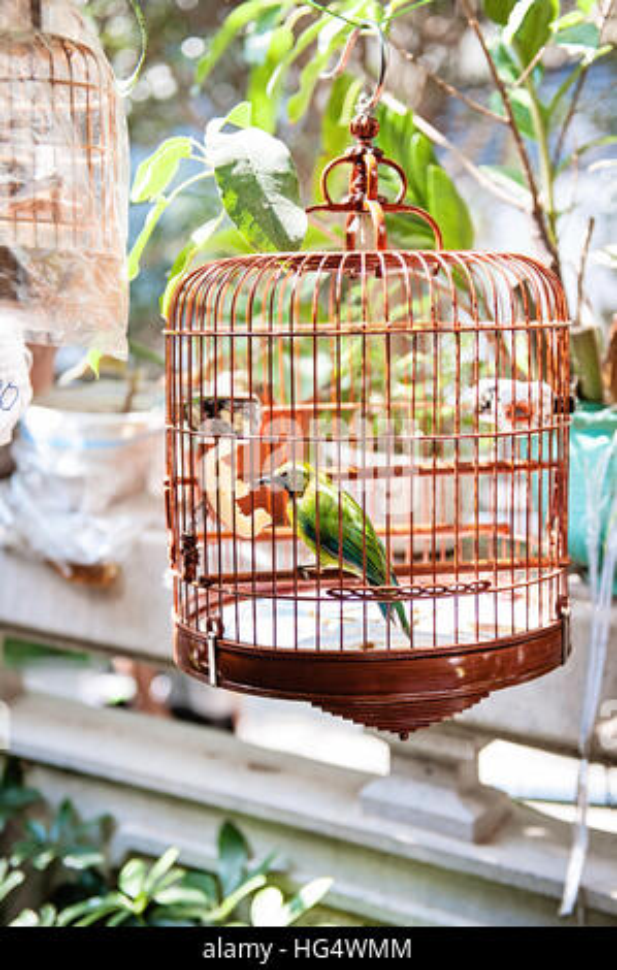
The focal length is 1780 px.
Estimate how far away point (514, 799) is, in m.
2.207
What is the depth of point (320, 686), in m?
1.375
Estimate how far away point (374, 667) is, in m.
1.376
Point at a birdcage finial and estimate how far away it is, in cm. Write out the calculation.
Position in the image: (368, 164)
Opposite edges: (358, 29), (376, 248)
Apparent size = √((376 − 358)² + (248 − 29)²) = 220 px
Real size ≈ 18.1 cm
Depth = focal length × real size / apparent size = 1780 × 18.1 / 220 = 146.4 cm
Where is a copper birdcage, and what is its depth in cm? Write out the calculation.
Position in the image: (376, 467)
Opposite edges: (364, 114), (376, 727)
Apparent size = √((376 − 364)² + (727 − 114)²) = 613 px
Real size ≈ 53.8 cm
Depth = focal length × real size / apparent size = 1780 × 53.8 / 613 = 156.2 cm
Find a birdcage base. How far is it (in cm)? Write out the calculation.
Position in the image: (374, 673)
Opposite edges: (176, 661), (551, 669)
Apparent size = √((551 − 176)² + (669 − 661)²) = 375 px
Real size ≈ 29.3 cm
Depth = focal length × real size / apparent size = 1780 × 29.3 / 375 = 139.1 cm
